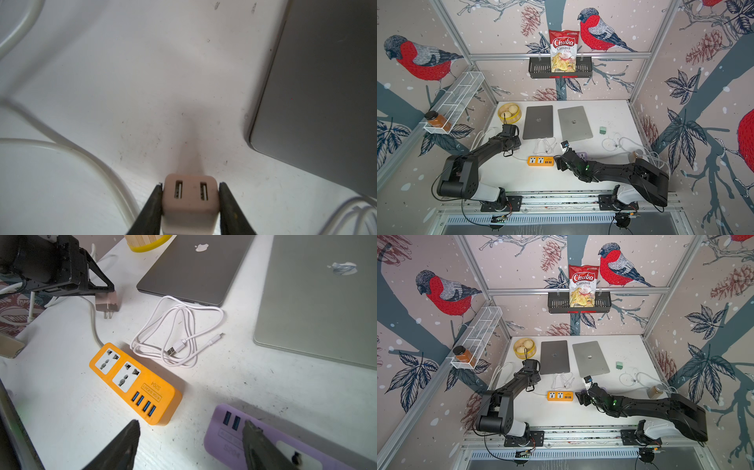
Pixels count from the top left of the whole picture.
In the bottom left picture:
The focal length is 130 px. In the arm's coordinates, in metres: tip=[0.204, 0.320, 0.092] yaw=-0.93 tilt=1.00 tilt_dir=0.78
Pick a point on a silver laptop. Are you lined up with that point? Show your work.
Silver laptop: pixel (316, 306)
Spot straight below the gripper: (203, 429)
Gap right in the picture ≈ 0.176 m
Gap up in the picture ≈ 0.148 m
Picture right, in the arm's axes = (cos(yaw), sin(yaw)) = (cos(-0.93), sin(-0.93)) = (0.598, -0.802)
Picture up, in the arm's axes = (-sin(yaw), cos(yaw)) = (0.802, 0.598)
Move = gap right × picture right + gap up × picture up = 0.176 × (0.598, -0.802) + 0.148 × (0.802, 0.598) = (0.224, -0.053) m
Goal = tip + move = (0.204, 0.320) + (0.224, -0.053) = (0.428, 0.267) m
Distance to move = √(0.224² + (-0.053)²) = 0.230 m
Lined up (within 0.02 m)? 0.230 ≥ 0.02, so no
